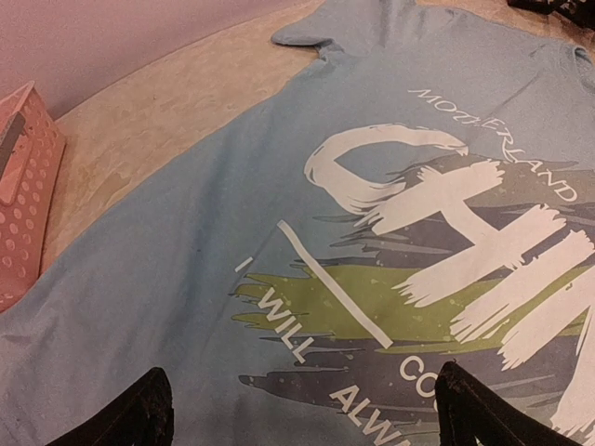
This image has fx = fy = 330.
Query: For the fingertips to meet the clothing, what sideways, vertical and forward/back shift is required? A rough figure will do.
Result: right: 2 in; up: 1 in; forward: 4 in
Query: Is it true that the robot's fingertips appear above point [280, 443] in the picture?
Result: yes
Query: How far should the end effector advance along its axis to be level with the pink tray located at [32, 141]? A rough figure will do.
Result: 7 in
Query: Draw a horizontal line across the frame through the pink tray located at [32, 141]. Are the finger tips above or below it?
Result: below
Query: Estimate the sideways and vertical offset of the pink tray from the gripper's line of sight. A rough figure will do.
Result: left: 10 in; up: 2 in
